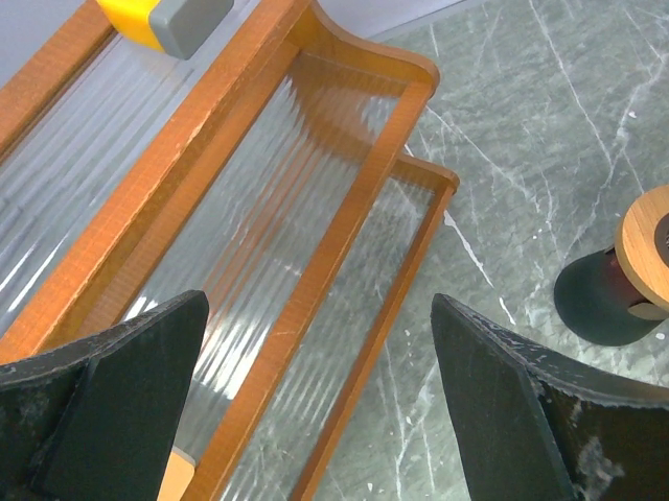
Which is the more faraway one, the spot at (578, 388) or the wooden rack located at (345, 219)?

wooden rack located at (345, 219)

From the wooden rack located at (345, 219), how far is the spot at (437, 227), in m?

0.192

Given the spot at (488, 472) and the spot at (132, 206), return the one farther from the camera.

spot at (132, 206)

